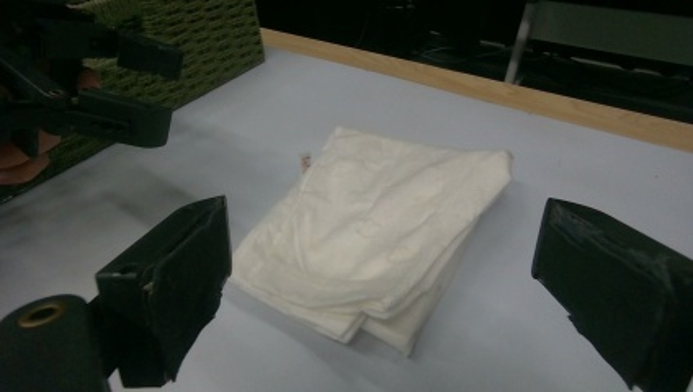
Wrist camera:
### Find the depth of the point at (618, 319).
66 millimetres

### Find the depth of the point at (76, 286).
235 millimetres

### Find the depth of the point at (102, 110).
167 millimetres

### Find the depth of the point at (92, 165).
331 millimetres

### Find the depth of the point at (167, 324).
63 millimetres

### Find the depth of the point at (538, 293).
220 millimetres

